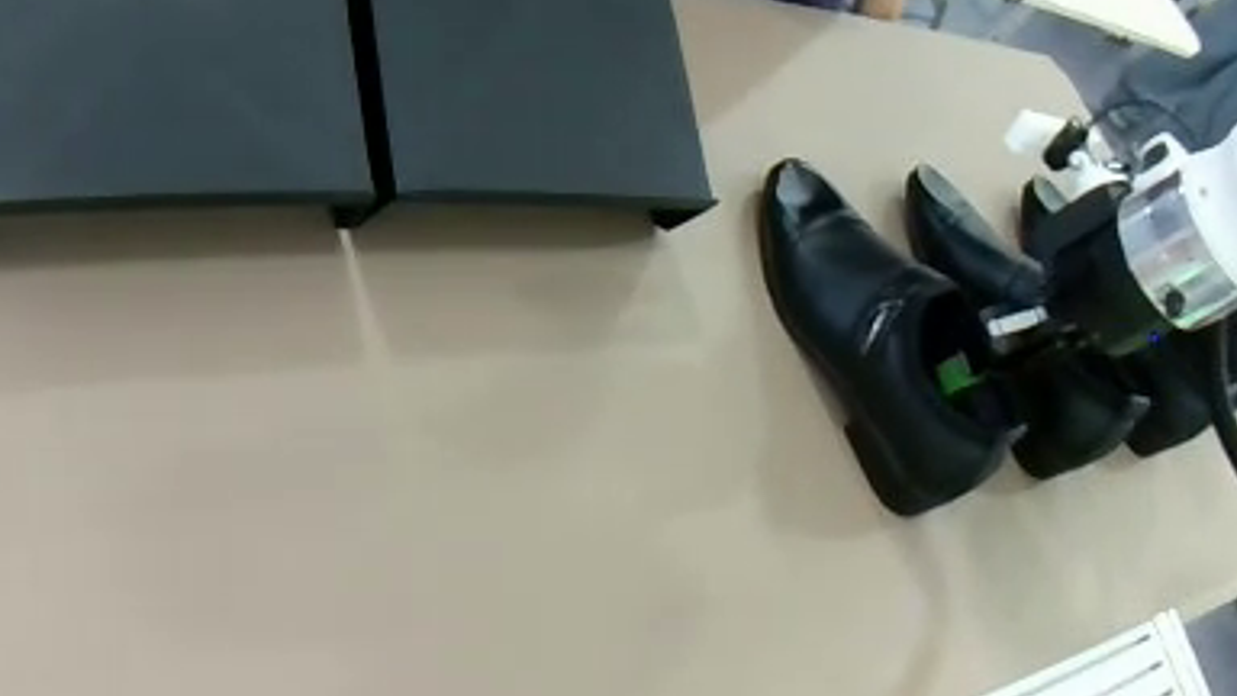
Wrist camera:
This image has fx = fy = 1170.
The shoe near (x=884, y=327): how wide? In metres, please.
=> It measures about 0.105m.
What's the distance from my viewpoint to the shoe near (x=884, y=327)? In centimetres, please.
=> It's 72.2cm away.
